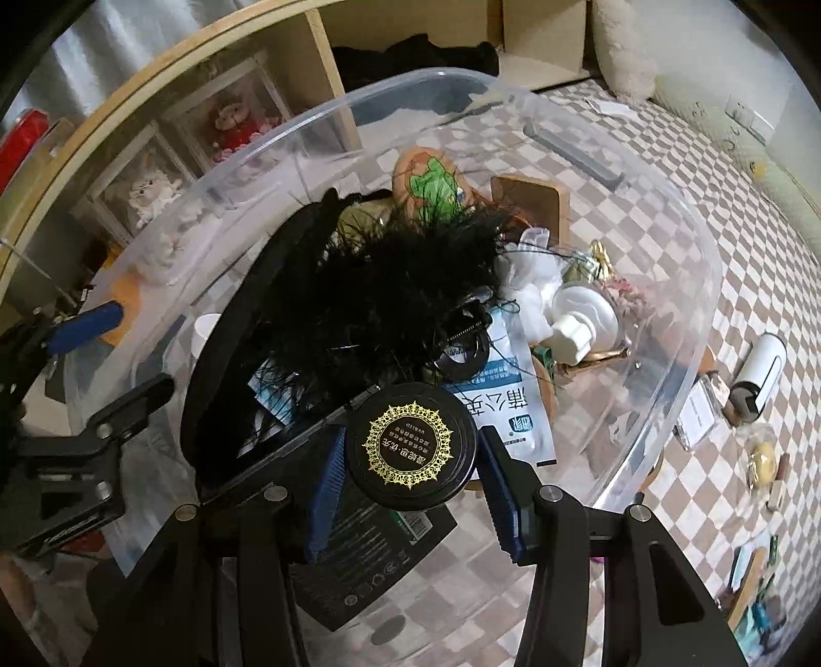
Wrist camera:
> Would the gold emblem at x=410, y=449 go between two walls 60 millimetres apart? Return a boolean.
true
> What's the depth of the gold emblem at x=410, y=449 in this frame? Roughly is fine. Write numbers in words.
one hundred six millimetres
